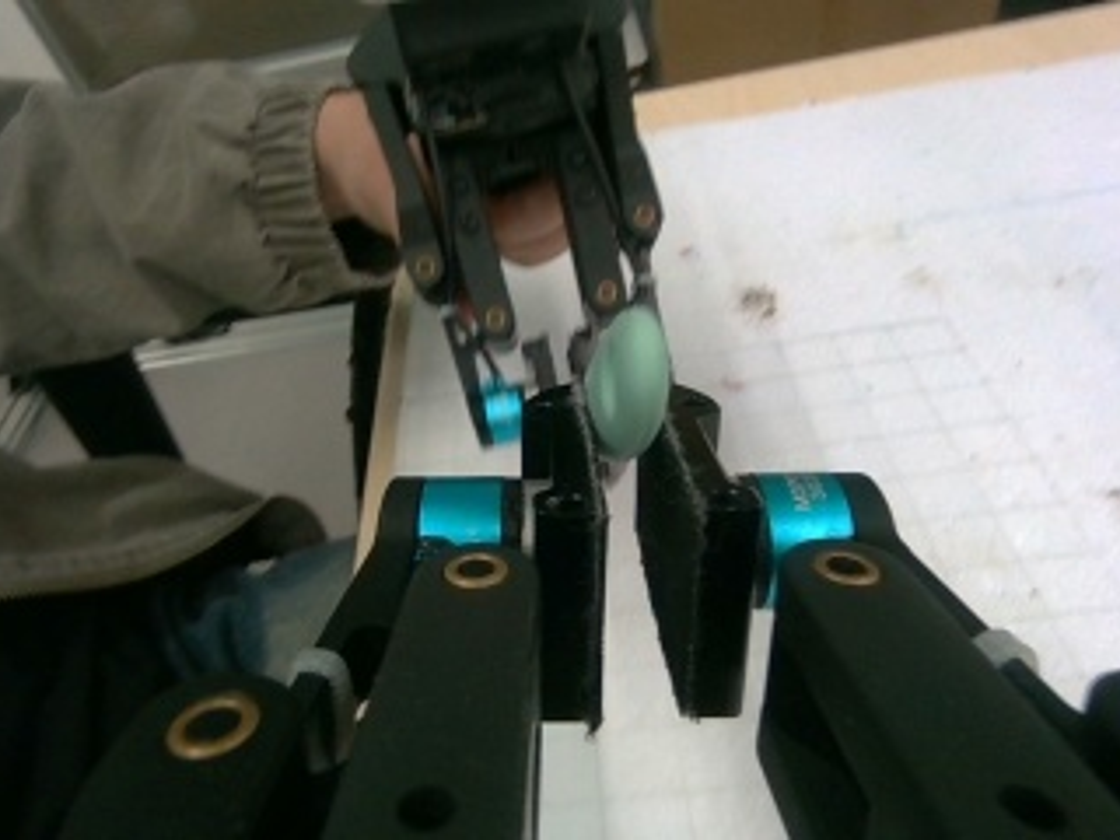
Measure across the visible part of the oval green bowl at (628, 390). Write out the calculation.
Actual size ≈ 1.1 cm
Edges: (587, 388), (670, 375)
Size in pixels = sqrt((670 - 587)^2 + (388 - 375)^2) = 84 px
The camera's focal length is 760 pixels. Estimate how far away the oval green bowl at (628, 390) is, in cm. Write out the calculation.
Distance from the camera = focal length * actual size / size in pixels = 760 * 1.1 / 84 = 10.0 cm
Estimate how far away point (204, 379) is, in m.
1.46
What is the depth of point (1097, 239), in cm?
34.1
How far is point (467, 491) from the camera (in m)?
0.09
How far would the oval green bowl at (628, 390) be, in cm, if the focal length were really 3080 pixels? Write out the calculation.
Distance from the camera = focal length * actual size / size in pixels = 3080 * 1.1 / 84 = 40.3 cm
